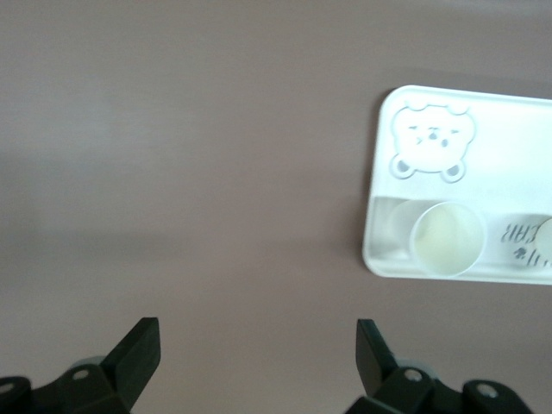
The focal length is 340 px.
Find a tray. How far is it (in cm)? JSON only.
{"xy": [510, 147], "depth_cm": 39.5}
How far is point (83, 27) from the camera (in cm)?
34.6
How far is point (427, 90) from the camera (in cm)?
37.5
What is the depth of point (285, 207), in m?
0.391
